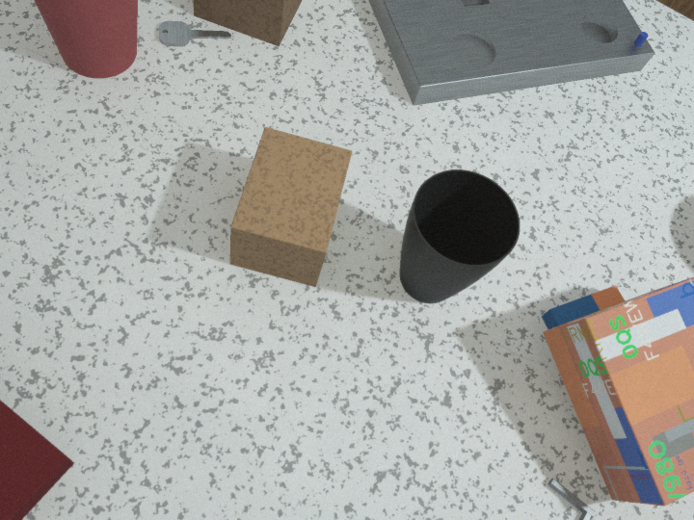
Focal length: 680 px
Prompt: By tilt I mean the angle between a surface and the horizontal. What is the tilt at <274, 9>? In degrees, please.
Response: approximately 90°

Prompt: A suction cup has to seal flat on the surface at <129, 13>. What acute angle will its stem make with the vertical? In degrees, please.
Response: approximately 83°

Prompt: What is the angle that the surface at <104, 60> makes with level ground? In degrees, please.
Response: approximately 83°

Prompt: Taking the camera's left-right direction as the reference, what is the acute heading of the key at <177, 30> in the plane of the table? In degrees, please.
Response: approximately 6°

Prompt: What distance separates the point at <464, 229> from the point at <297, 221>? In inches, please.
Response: approximately 4 inches

